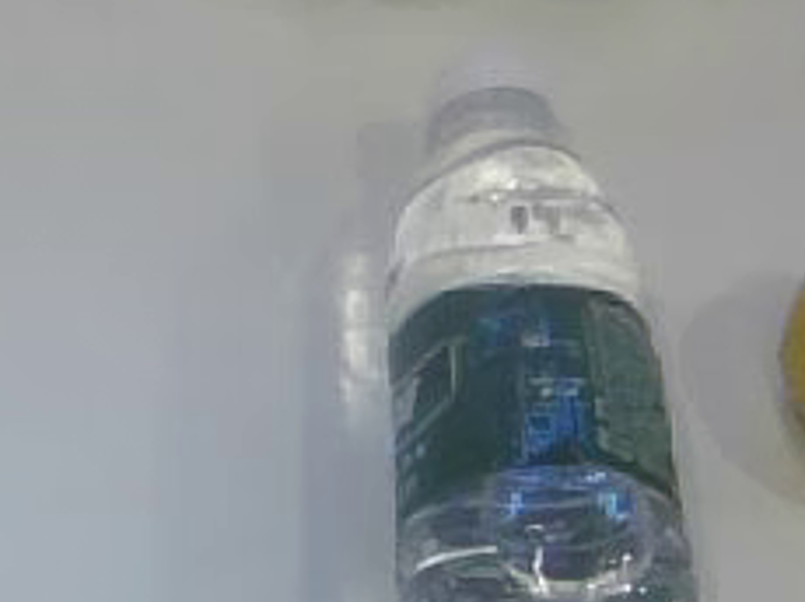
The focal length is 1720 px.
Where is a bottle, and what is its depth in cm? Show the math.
Pixel: (547, 582)
Edge pixels: (394, 420), (660, 375)
Size in pixels = sqrt((660 - 394)**2 + (420 - 375)**2) = 270 px
Real size ~ 5.7 cm
Distance = focal length * real size / size in pixels = 1720 * 5.7 / 270 = 36.3 cm
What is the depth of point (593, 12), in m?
0.523
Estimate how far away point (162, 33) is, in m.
0.519
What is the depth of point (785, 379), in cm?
41.0
